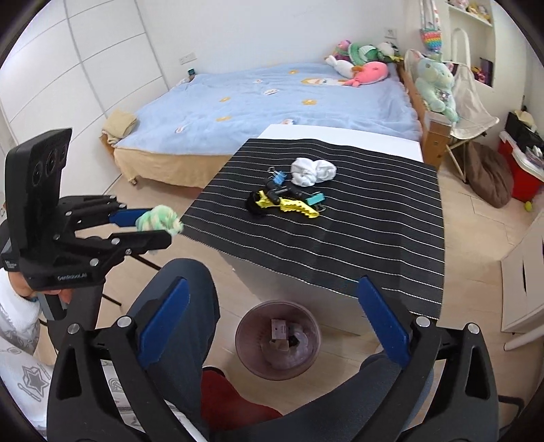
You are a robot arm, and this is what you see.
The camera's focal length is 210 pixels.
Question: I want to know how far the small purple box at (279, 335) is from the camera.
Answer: Roughly 56.2 centimeters.

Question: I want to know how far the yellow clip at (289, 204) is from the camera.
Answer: Roughly 30.5 centimeters.

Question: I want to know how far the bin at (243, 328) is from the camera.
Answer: Roughly 49.3 centimeters.

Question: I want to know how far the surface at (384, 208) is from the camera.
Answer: Roughly 28.4 centimeters.

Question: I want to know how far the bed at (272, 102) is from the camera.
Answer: Roughly 85.3 centimeters.

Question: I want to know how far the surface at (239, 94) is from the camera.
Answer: Roughly 106.1 centimeters.

